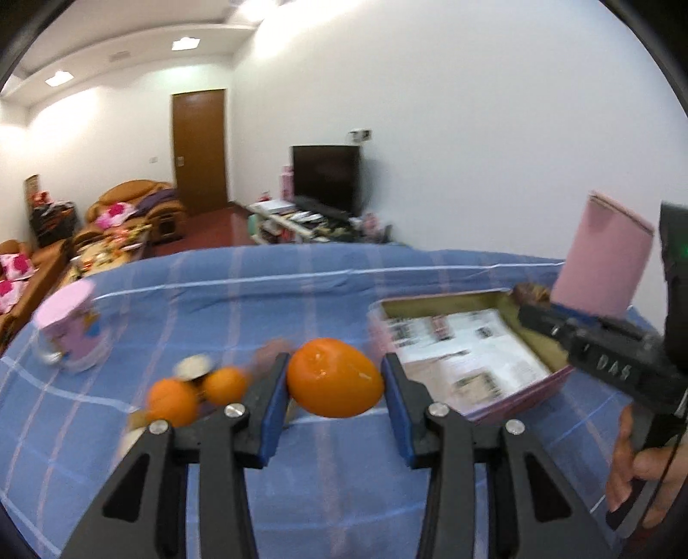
### Determine whether the blue checked tablecloth @ (x=300, y=292) is positioned farther from the camera than the spot at pixel (x=182, y=199). True or false?
False

### Quick one: depth of the spot at pixel (x=525, y=140)? [metres] Digits only.
0.738

### How much farther from the viewer is the spot at pixel (x=196, y=154) than the spot at pixel (x=352, y=476)? [metres] Digits only.
3.106

### If I'm looking through this camera, how far away is the pink box @ (x=468, y=357)? [metres] Digits only.
0.262

